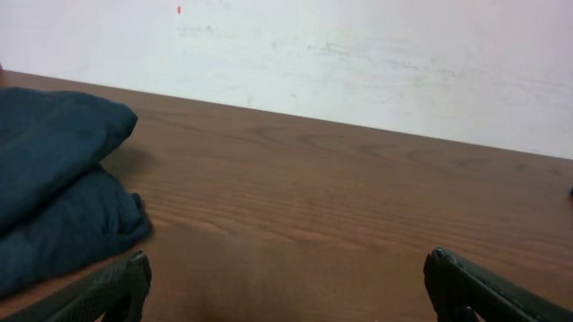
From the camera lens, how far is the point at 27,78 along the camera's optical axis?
0.557m

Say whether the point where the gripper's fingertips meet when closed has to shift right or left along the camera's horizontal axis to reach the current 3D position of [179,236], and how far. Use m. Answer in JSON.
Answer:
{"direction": "left", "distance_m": 0.113}

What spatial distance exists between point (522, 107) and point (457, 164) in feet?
0.661

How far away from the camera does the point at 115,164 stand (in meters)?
0.382

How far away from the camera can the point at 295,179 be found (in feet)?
1.379

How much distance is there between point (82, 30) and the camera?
0.531 m

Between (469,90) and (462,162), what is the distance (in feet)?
0.471

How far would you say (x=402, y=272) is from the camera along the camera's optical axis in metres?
0.310

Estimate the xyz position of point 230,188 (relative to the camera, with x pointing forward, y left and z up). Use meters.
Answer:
(0.379, 0.076, -0.035)

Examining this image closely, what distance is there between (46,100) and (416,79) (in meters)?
0.573

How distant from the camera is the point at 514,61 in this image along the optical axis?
53.9cm

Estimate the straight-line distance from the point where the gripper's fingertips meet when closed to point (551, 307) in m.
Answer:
0.066

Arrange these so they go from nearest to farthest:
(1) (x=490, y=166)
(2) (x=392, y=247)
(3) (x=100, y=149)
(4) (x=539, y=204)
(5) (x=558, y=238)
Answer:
(3) (x=100, y=149) → (2) (x=392, y=247) → (5) (x=558, y=238) → (4) (x=539, y=204) → (1) (x=490, y=166)

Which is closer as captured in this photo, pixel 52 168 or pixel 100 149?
pixel 52 168

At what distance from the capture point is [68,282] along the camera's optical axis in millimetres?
243

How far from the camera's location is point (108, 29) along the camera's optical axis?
52.6 cm

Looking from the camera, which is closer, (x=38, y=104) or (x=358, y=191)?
(x=38, y=104)

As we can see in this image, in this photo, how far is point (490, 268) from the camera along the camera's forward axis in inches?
13.19

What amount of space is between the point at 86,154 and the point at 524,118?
76.3 centimetres

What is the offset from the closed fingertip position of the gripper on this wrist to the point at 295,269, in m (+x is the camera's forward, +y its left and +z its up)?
(0.195, -0.007, -0.074)

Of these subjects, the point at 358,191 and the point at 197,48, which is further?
the point at 197,48

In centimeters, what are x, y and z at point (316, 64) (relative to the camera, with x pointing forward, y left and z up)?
(54.8, -5.2, 18.3)

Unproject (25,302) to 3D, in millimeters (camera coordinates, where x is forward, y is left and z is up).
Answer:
(224, 205, -110)

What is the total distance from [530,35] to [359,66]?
0.999 ft

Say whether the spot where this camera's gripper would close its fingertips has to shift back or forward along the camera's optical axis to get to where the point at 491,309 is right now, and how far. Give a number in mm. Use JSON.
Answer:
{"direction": "back", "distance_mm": 30}

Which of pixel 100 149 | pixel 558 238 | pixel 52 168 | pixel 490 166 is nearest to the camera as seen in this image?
pixel 52 168

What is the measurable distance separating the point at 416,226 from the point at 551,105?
0.467 metres
